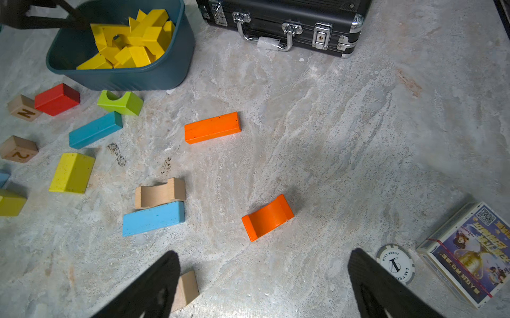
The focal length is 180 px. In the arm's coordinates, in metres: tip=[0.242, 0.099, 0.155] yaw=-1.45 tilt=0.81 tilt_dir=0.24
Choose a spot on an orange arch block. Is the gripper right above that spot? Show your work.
Orange arch block: pixel (267, 217)
Where the gripper would land: (271, 239)
Error right in the image ≈ -0.005 m
Error up in the image ≈ 0.026 m
Image right, in the arm's axes = (cos(yaw), sin(yaw)) = (cos(-1.45), sin(-1.45)) = (0.121, -0.993)
Image up, in the arm's axes = (-sin(yaw), cos(yaw)) = (0.993, 0.121)
Move = error right × image right + error up × image up = -0.005 × (0.121, -0.993) + 0.026 × (0.993, 0.121) = (0.025, 0.008) m
Target = tip + move = (0.242, 0.099) + (0.025, 0.008) = (0.267, 0.107) m
Distance to move = √(0.025² + 0.008²) = 0.026 m
Lined up (within 0.02 m)? 0.026 ≥ 0.02, so no
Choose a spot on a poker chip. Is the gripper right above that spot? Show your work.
Poker chip: pixel (396, 263)
Where the gripper would land: (271, 239)
Error right in the image ≈ 0.149 m
Error up in the image ≈ -0.021 m
Image right, in the arm's axes = (cos(yaw), sin(yaw)) = (cos(-1.45), sin(-1.45)) = (0.121, -0.993)
Image up, in the arm's axes = (-sin(yaw), cos(yaw)) = (0.993, 0.121)
Move = error right × image right + error up × image up = 0.149 × (0.121, -0.993) + (-0.021) × (0.993, 0.121) = (-0.003, -0.150) m
Target = tip + move = (0.242, 0.099) + (-0.003, -0.150) = (0.239, -0.051) m
Distance to move = √((-0.003)² + (-0.150)²) = 0.150 m
Lined up (within 0.02 m)? 0.150 ≥ 0.02, so no
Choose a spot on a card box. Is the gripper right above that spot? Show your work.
Card box: pixel (469, 253)
Where the gripper would land: (271, 239)
Error right in the image ≈ 0.220 m
Error up in the image ≈ -0.008 m
Image right, in the arm's axes = (cos(yaw), sin(yaw)) = (cos(-1.45), sin(-1.45)) = (0.121, -0.993)
Image up, in the arm's axes = (-sin(yaw), cos(yaw)) = (0.993, 0.121)
Move = error right × image right + error up × image up = 0.220 × (0.121, -0.993) + (-0.008) × (0.993, 0.121) = (0.019, -0.219) m
Target = tip + move = (0.242, 0.099) + (0.019, -0.219) = (0.261, -0.120) m
Distance to move = √(0.019² + (-0.219)²) = 0.220 m
Lined up (within 0.02 m)? 0.220 ≥ 0.02, so no
